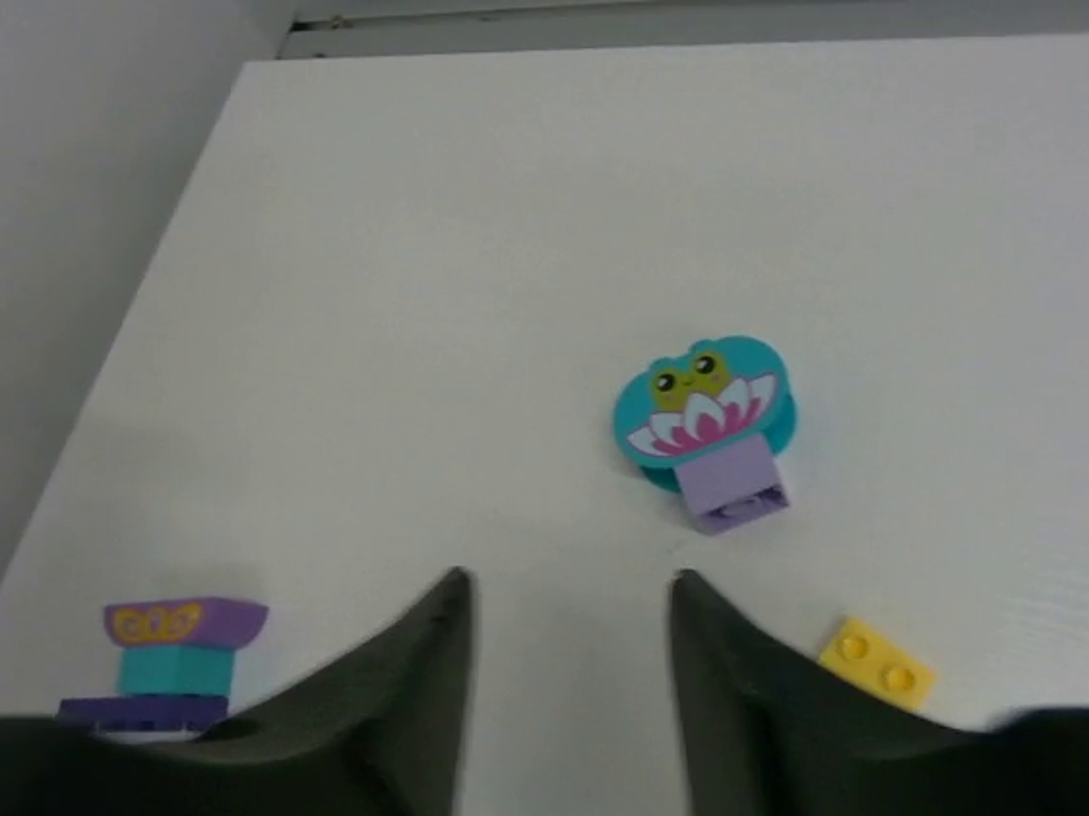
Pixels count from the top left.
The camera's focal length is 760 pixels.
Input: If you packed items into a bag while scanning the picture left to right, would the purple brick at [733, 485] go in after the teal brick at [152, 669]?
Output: Yes.
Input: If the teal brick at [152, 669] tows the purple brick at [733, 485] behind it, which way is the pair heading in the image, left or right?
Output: Left.
